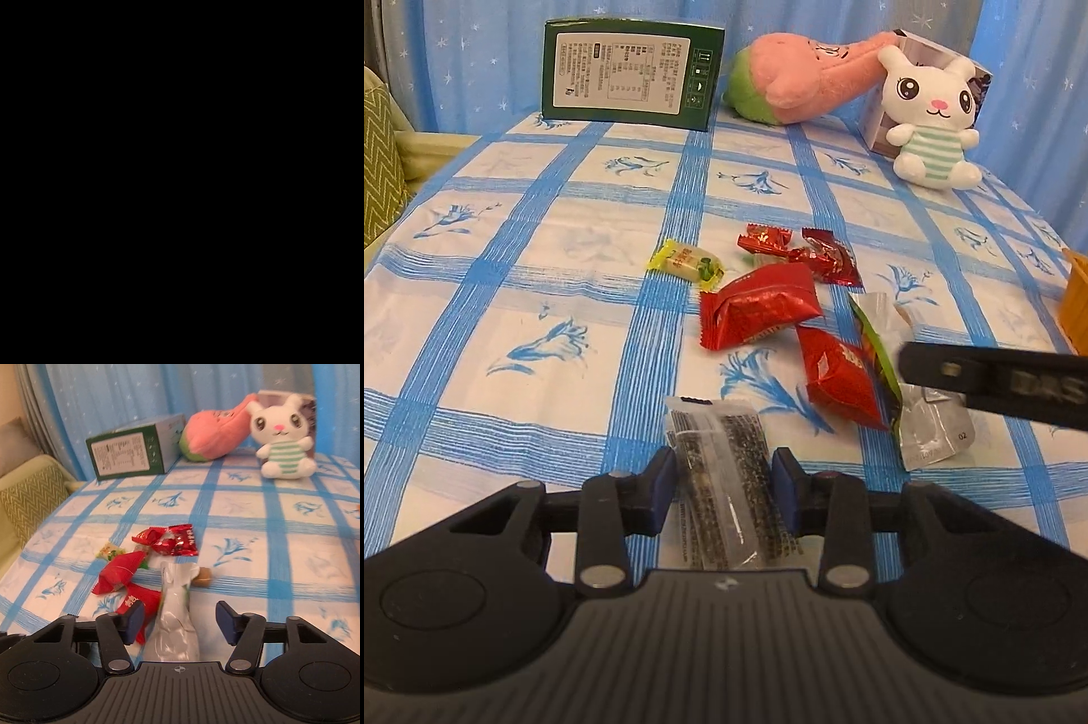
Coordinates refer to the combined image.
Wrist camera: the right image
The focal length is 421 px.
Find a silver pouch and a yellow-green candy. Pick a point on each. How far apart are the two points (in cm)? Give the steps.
Silver pouch: pixel (922, 427), depth ≈ 20.1 cm
Yellow-green candy: pixel (686, 263), depth ≈ 25.7 cm
Offset across the image ≈ 15.9 cm
Depth offset = 25.7 - 20.1 = 5.6 cm
Total distance = √(offset across the image² + depth offset²) = √(15.9² + 5.6²) = 16.9 cm
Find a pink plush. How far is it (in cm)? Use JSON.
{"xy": [805, 76], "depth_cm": 43.0}
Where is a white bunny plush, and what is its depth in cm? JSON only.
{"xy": [933, 118], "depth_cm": 39.9}
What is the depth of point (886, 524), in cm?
9.3
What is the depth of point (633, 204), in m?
0.310
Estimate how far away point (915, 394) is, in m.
0.207
